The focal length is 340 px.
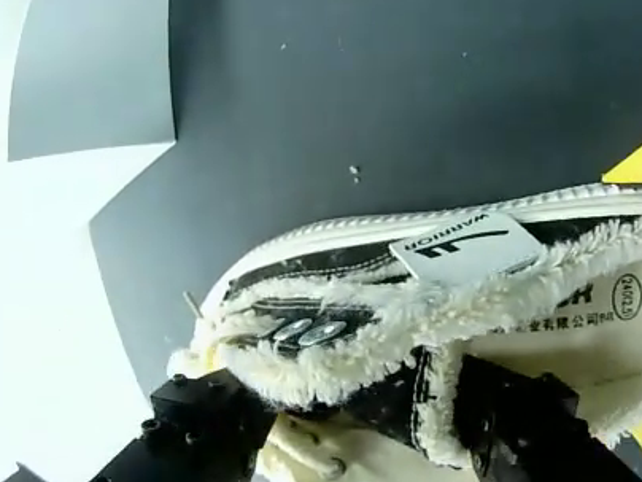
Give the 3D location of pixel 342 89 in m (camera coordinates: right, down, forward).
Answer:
(0.009, -0.073, 0.152)

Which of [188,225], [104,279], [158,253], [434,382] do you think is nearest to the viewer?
[434,382]

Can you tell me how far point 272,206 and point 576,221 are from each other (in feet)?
0.514

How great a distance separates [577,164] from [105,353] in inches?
27.99

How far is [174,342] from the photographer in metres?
0.334

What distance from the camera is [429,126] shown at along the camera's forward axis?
131 millimetres

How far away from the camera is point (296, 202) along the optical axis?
18.3 cm

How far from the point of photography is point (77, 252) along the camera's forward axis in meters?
0.484

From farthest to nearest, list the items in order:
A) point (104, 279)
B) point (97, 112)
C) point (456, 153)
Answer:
point (104, 279) > point (97, 112) > point (456, 153)

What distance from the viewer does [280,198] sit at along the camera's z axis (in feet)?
0.620

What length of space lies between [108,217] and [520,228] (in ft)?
1.498

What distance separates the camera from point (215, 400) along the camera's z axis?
7.5cm

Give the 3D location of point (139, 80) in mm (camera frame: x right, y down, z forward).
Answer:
(-148, -124, 216)

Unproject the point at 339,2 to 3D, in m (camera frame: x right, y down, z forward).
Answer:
(0.006, -0.122, 0.141)

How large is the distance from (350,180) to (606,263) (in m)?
0.118

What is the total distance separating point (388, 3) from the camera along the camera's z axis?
0.415 feet

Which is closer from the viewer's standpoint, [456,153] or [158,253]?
[456,153]

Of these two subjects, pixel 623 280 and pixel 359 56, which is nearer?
pixel 623 280

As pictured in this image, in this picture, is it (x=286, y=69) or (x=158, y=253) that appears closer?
(x=286, y=69)

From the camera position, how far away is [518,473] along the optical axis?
0.047 meters

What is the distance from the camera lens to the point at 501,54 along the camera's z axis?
0.105m

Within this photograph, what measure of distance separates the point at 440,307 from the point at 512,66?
0.338 ft

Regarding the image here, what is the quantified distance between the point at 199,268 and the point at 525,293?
24.2 cm
